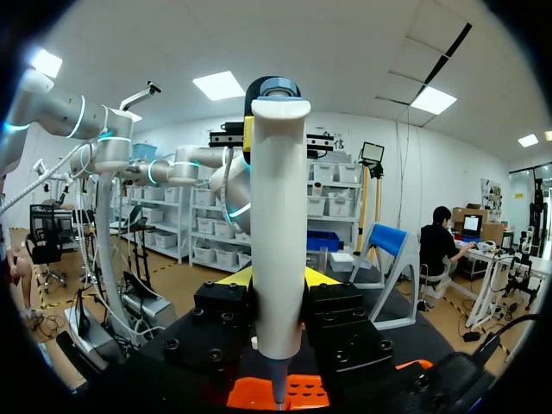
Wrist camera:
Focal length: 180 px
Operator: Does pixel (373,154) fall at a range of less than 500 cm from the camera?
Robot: yes
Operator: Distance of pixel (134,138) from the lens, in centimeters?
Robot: 350 cm
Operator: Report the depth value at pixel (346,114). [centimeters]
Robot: 264 cm
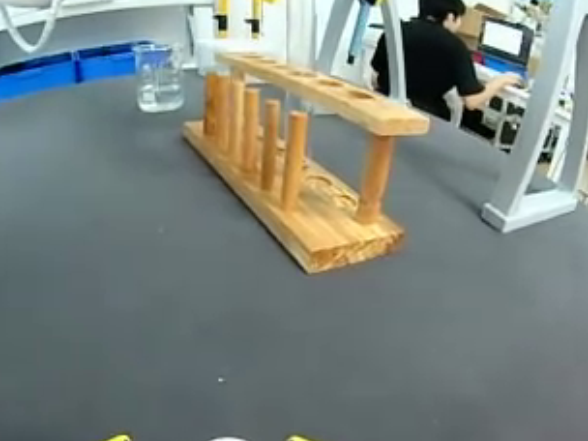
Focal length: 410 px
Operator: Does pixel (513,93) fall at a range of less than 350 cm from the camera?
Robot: yes
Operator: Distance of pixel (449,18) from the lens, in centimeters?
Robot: 166 cm
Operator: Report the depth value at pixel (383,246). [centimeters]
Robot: 24 cm
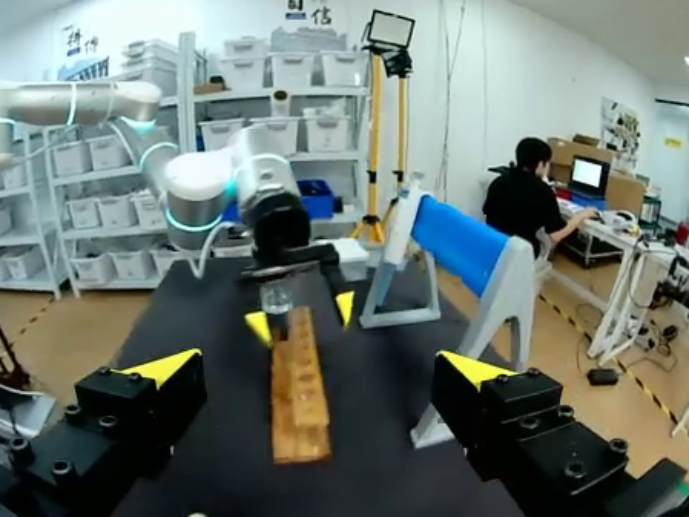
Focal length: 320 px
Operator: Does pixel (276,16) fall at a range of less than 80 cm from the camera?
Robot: no
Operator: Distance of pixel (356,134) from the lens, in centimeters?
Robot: 239 cm
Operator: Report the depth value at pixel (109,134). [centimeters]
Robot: 195 cm
